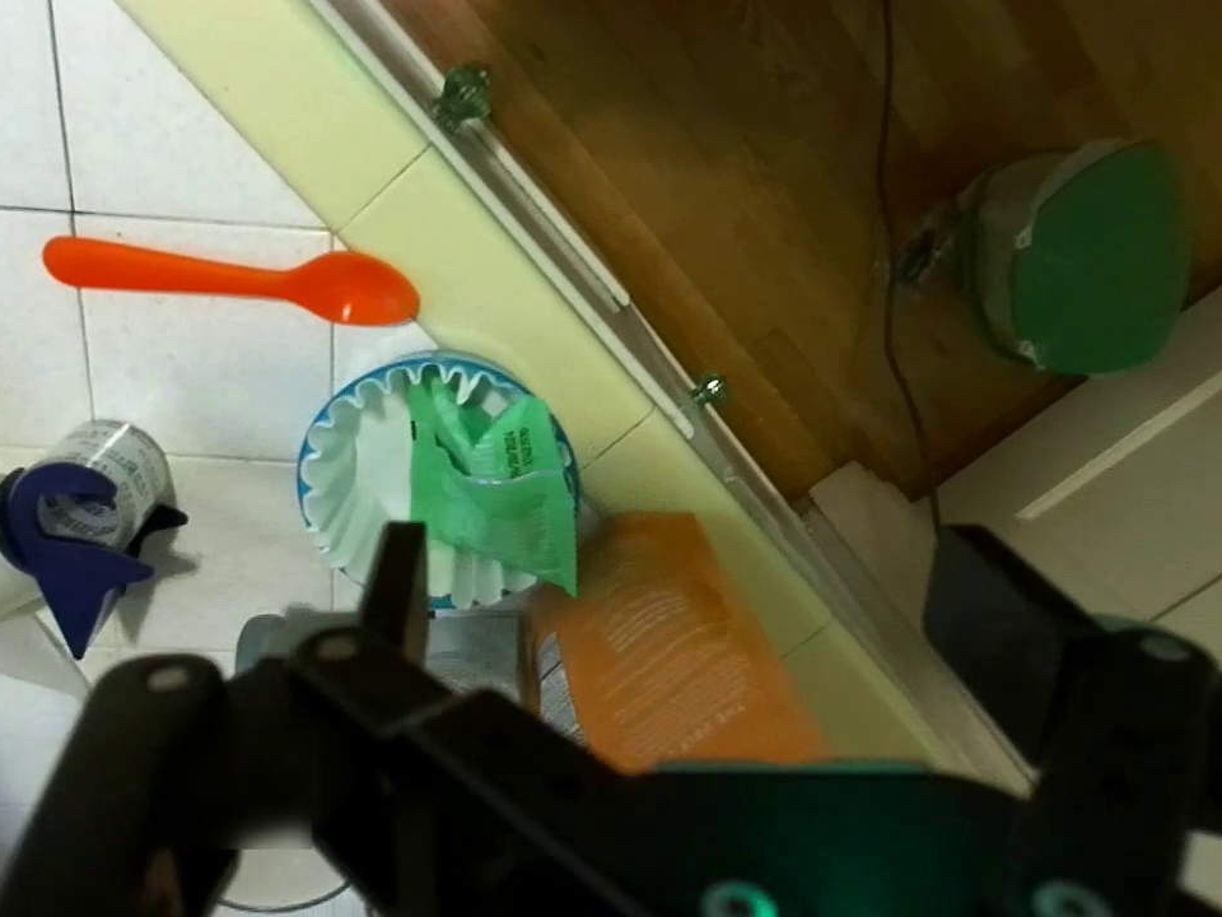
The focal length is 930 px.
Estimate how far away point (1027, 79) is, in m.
1.288
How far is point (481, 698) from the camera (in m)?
0.098
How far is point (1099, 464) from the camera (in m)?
1.318
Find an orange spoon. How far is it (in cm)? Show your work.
Location: (232, 277)
Endpoints: (45, 268), (418, 293)
Apparent size = √((418 - 45)² + (293 - 268)²) = 374 px
Physical size ≈ 15.8 cm
Distance from the camera = focal length · physical size / apparent size = 930 · 15.8 / 374 = 39.3 cm
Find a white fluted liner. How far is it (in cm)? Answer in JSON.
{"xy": [346, 489], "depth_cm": 42.0}
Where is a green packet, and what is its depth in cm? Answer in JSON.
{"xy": [505, 502], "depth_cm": 37.9}
